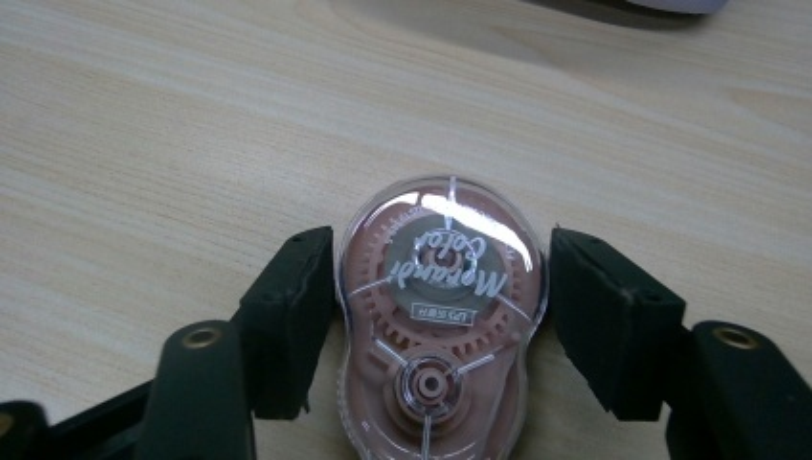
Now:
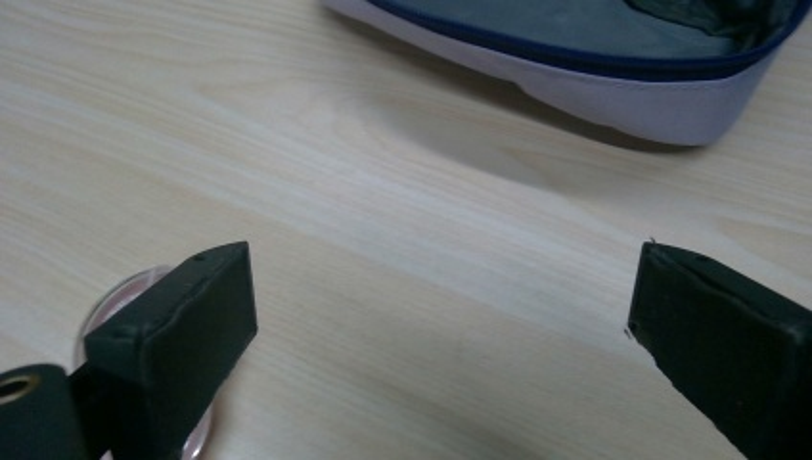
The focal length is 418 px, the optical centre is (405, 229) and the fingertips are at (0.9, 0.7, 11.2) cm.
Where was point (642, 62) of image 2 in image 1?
out of view
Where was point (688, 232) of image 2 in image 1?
[699, 102]
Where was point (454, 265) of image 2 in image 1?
[452, 141]
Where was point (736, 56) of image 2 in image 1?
out of view
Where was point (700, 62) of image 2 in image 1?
out of view
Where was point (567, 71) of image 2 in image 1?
out of view
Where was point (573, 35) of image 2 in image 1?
out of view
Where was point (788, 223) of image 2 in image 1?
[795, 90]
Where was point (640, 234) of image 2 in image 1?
[650, 105]
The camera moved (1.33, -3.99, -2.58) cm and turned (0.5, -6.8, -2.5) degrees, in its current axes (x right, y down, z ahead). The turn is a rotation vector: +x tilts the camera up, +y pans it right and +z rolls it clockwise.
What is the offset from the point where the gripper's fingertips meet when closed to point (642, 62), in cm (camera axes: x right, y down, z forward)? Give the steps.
In image 1: out of view, so can't triangulate
Depth by eye ≈ 13.9 cm
Right of the camera = (x - centre x) · depth / focal length = (642 - 405) · 13.9 / 418 = 7.9 cm
Down from the camera = (y - centre y) · depth / focal length = (62 - 229) · 13.9 / 418 = -5.6 cm
From the fingertips = (right, down, depth) - fingertips = (7.9, -5.6, 13.9) - (0.9, 0.7, 11.2) = (7.0, -6.3, 2.7) cm
Between the fingers? no
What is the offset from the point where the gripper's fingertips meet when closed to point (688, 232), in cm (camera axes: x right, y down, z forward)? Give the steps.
In image 1: (699, 102)
Lens distortion: small
With the camera's turn undone = (699, 102) rotated by (-0.5, 6.8, 2.5) degrees = (785, 109)
Disparity in y = 109 - 232 = -123 px
Pixels from centre = 109 - 229 = -120 px
Depth = (focal length · move down - pixels from centre · move ahead) / disparity = (418 · (-3.99) - (-120) · (-2.58)) / (-123) = (-1667.82 - 309.6) / (-123) = -1977.42 / (-123) = 16.1 cm
Right of the camera = (x - centre x) · depth / focal length = (688 - 405) · 16.1 / 418 = 10.9 cm
Down from the camera = (y - centre y) · depth / focal length = (232 - 229) · 16.1 / 418 = 0.1 cm
From the fingertips = (right, down, depth) - fingertips = (10.9, 0.1, 16.1) - (0.9, 0.7, 11.2) = (10.0, -0.6, 4.9) cm
Between the fingers? no
